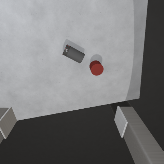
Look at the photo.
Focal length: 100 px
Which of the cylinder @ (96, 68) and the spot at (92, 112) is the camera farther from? spot at (92, 112)
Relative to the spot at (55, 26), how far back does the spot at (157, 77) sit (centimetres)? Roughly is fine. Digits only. 88
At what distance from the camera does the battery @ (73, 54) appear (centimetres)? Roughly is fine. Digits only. 30
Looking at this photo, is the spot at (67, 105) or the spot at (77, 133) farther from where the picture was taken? spot at (77, 133)
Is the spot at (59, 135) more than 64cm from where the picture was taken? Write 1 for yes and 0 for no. 1
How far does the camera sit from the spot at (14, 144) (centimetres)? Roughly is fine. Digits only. 158
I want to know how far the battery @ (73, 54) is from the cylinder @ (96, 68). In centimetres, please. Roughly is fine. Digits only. 8
